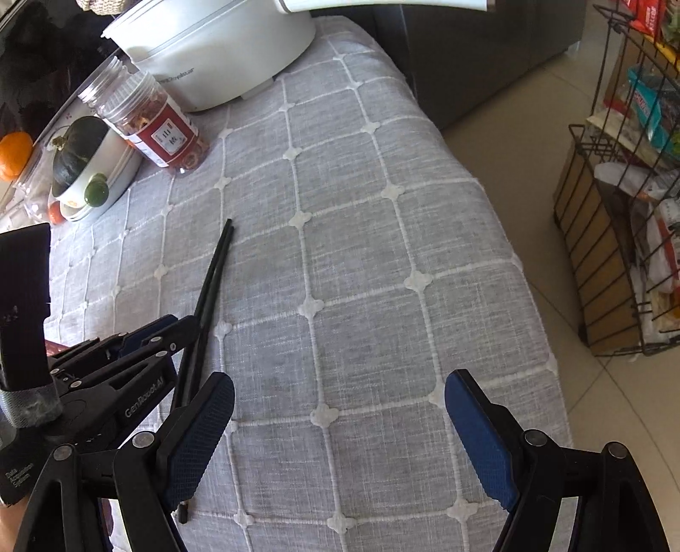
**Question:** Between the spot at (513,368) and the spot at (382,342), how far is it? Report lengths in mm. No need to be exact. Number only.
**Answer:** 81

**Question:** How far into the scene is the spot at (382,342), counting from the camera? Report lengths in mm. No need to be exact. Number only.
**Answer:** 185

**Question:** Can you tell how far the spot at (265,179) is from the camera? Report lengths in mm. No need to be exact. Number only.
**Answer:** 256

